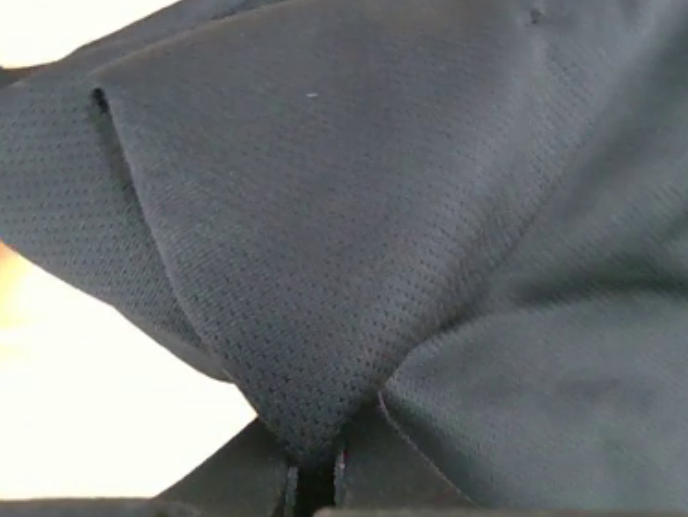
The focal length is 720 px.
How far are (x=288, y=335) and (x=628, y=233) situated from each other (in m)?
0.133

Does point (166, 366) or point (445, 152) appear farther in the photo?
point (166, 366)

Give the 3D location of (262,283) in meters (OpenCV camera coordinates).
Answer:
(-0.012, 0.004, 0.110)

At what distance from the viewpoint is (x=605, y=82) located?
189mm

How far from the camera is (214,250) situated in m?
0.112

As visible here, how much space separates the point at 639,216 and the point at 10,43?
183mm

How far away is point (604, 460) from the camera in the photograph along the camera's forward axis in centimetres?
21.5

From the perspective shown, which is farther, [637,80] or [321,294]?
[637,80]

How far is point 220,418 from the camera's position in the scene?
0.732 feet

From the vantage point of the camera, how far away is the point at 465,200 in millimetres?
136

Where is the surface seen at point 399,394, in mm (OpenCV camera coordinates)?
(16, 40, 210)

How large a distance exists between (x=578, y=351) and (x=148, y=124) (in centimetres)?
14.3

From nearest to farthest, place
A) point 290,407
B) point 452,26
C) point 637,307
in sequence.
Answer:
point 290,407, point 452,26, point 637,307

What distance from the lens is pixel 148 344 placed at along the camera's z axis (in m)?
0.219

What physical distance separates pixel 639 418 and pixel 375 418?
139 mm

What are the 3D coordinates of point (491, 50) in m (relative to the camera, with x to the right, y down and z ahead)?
(0.034, -0.047, 0.165)

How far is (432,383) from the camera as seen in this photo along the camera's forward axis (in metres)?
0.211

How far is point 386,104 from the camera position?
0.141 meters

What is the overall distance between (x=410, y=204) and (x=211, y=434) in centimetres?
12.8

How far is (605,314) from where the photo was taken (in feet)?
0.689

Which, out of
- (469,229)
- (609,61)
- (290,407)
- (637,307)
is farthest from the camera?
(637,307)

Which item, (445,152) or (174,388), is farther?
(174,388)
